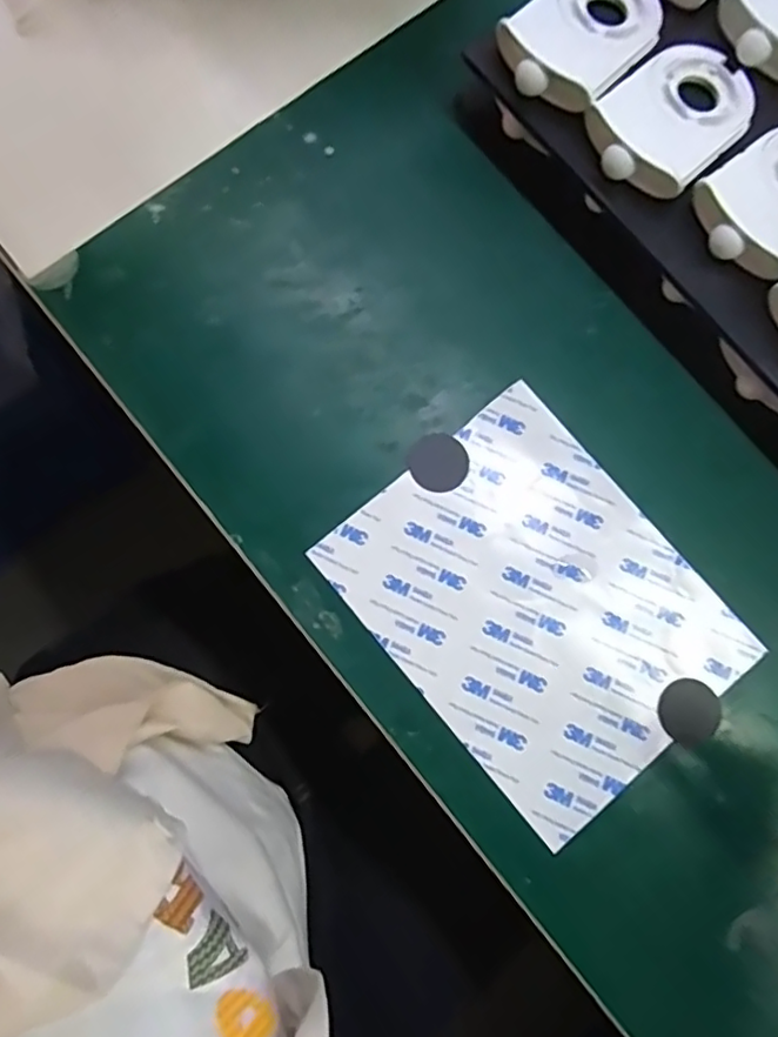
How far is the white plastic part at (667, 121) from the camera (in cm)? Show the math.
Endpoints: (603, 172), (727, 58)
True size ≈ 8.1 cm
Size in the image = √((727 − 603)² + (172 − 58)²) = 168 px
Focal length ≈ 680 px
Distance = focal length × true size / size in the image = 680 × 8.1 / 168 = 32.8 cm
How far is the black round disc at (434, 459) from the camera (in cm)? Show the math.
Endpoints: (407, 463), (469, 463)
True size ≈ 3.0 cm
Size in the image = 469 − 407 = 62 px
Distance = focal length × true size / size in the image = 680 × 3.0 / 62 = 32.9 cm
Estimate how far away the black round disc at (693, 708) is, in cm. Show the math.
Endpoints: (689, 678), (689, 747)
True size ≈ 3.2 cm
Size in the image = 747 − 678 = 69 px
Distance = focal length × true size / size in the image = 680 × 3.2 / 69 = 31.5 cm
